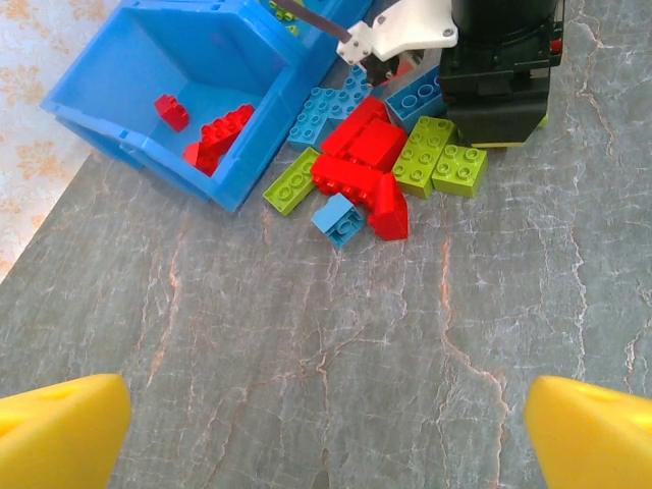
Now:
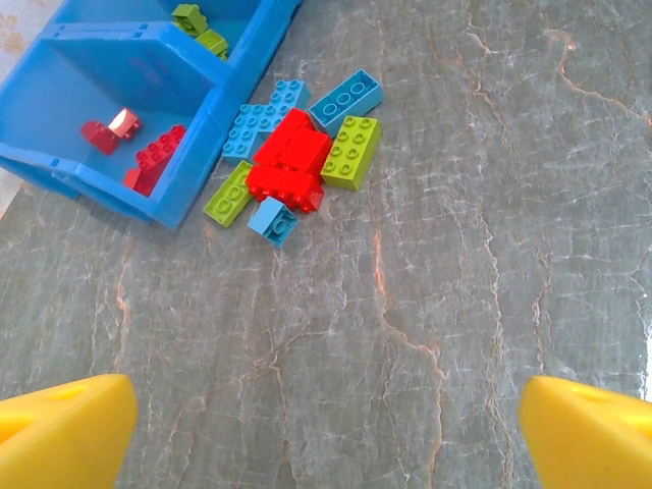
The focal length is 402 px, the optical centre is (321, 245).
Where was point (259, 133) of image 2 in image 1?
[329, 120]
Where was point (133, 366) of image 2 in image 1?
[180, 345]
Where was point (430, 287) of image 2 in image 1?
[502, 309]
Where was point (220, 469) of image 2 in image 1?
[255, 465]
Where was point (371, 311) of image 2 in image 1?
[432, 325]
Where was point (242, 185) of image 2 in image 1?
[306, 174]
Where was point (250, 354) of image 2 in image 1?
[297, 351]
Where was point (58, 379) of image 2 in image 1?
[108, 346]
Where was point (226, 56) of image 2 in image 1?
[303, 35]
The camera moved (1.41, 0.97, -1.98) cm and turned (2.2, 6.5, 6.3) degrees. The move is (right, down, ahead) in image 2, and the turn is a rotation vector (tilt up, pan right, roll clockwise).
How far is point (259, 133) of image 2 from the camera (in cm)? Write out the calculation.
Match in image 1: (329, 120)
Lens distortion: small
With the camera's turn undone = (329, 120) rotated by (-2.2, -6.5, -6.3) degrees = (271, 138)
Shift in x = 271 - 259 = 12 px
Pixels from centre = 271 - 321 = -50 px
Depth = (focal length * move right - pixels from centre * move ahead) / shift = (402 * 1.41 - (-50) * (-1.98)) / 12 = (566.82 - 99) / 12 = 467.82 / 12 = 39.0 cm
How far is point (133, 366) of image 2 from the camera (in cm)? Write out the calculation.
Match in image 1: (180, 345)
Lens distortion: small
With the camera's turn undone = (180, 345) rotated by (-2.2, -6.5, -6.3) degrees = (138, 385)
Shift in y = 385 - 366 = 19 px
Pixels from centre = 385 - 245 = 140 px
Depth = (focal length * move down - pixels from centre * move ahead) / shift = (402 * 0.97 - 140 * (-1.98)) / 19 = (389.94 - (-277.2)) / 19 = 667.14 / 19 = 35.1 cm
